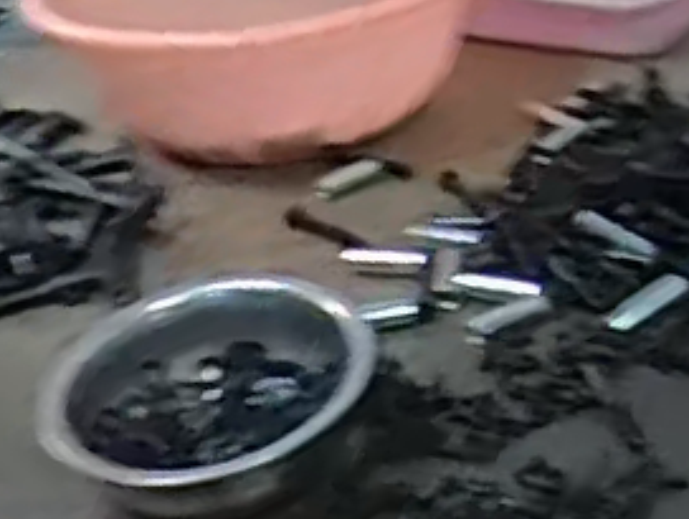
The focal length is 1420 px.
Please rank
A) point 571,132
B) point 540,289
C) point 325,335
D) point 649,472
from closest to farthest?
point 649,472 → point 325,335 → point 540,289 → point 571,132

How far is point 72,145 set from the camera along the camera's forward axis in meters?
1.168

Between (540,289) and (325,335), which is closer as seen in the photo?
(325,335)

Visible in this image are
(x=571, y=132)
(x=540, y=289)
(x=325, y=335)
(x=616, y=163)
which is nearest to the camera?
(x=325, y=335)

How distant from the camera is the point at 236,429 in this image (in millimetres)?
813

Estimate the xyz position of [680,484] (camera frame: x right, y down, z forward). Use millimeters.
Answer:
(177, 119, 742)

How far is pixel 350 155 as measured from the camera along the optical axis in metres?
1.154

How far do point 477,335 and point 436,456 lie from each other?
0.364 ft

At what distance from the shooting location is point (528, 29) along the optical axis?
4.288ft

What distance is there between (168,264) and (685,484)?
16.71 inches

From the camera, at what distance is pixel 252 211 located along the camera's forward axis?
3.564 feet

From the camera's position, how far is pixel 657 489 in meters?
0.739

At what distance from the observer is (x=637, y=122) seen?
3.636ft

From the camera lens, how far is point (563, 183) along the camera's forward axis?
1007 mm

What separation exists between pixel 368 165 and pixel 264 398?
315 millimetres

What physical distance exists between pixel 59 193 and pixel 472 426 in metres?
0.433

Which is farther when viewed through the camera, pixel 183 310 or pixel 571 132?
pixel 571 132

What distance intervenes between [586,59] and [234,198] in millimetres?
361

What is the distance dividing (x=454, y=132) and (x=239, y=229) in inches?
8.45

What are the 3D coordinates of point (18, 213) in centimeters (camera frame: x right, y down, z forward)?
(-23.9, -3.3, 105.9)

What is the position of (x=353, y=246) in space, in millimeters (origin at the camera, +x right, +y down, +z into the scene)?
(6, -9, 1005)

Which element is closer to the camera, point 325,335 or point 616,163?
point 325,335

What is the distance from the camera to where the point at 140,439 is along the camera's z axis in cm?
81.4
